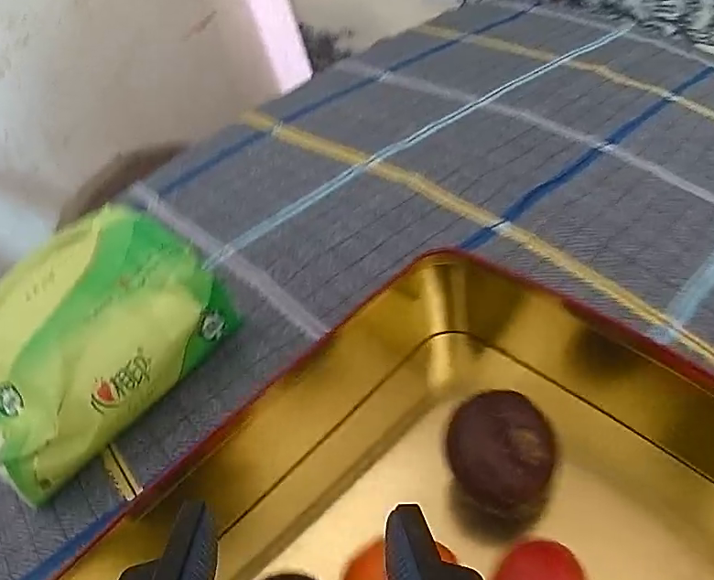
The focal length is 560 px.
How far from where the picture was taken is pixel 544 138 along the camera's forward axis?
0.34 meters

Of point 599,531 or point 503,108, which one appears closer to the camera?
point 599,531

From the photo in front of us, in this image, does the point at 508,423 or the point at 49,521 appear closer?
the point at 508,423

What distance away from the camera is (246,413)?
168 millimetres

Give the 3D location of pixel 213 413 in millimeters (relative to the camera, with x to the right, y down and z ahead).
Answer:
(-61, 53, 231)

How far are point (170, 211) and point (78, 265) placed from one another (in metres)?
0.14

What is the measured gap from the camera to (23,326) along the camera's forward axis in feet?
0.68

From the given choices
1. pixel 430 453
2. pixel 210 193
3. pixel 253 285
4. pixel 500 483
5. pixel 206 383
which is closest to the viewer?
pixel 500 483

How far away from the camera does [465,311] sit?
0.713ft

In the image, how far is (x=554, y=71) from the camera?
41.1 cm

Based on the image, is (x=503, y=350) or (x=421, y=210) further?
(x=421, y=210)

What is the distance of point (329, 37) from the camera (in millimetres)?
897

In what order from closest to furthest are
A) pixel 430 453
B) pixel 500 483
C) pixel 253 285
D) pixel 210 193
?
pixel 500 483
pixel 430 453
pixel 253 285
pixel 210 193

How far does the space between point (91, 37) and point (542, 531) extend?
915 millimetres

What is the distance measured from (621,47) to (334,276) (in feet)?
1.21

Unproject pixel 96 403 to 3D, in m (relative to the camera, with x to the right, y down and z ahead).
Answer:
(-0.106, 0.045, 0.209)

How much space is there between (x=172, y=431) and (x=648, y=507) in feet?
0.63

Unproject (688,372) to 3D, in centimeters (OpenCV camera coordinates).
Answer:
(10.3, 2.2, 15.1)

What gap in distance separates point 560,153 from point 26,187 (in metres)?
0.81

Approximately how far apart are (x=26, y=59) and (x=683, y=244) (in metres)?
0.88

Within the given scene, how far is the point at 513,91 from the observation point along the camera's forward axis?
396mm

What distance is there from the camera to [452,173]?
0.33 meters

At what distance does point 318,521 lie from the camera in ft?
0.61
